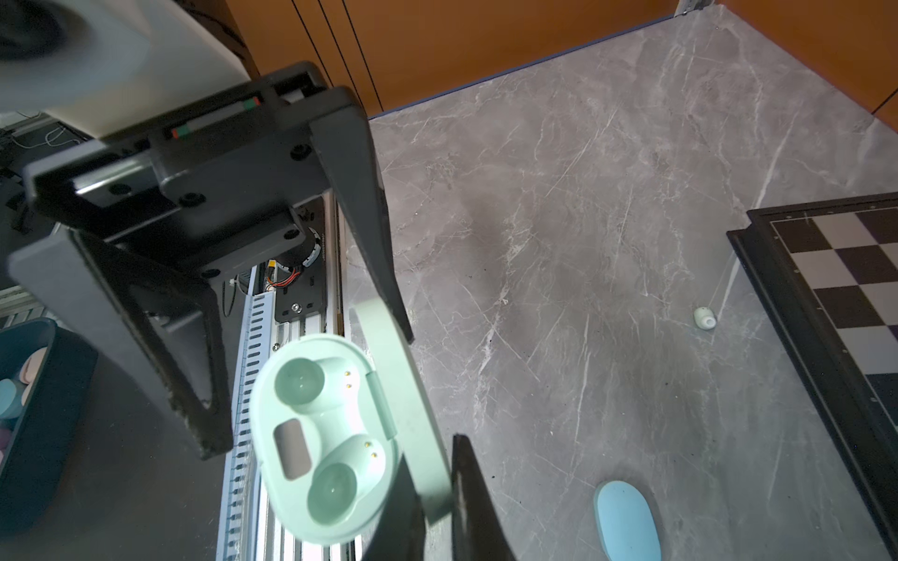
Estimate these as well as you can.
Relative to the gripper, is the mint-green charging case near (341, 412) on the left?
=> Yes
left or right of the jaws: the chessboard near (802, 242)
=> right
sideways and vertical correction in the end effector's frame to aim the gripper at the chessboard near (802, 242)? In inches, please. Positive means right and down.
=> [14.1, 1.0]
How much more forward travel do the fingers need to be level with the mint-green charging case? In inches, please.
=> 0.5
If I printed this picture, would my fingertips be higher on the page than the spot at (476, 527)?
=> Yes
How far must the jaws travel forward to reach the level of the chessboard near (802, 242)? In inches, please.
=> 8.7
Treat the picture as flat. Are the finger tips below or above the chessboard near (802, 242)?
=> Below
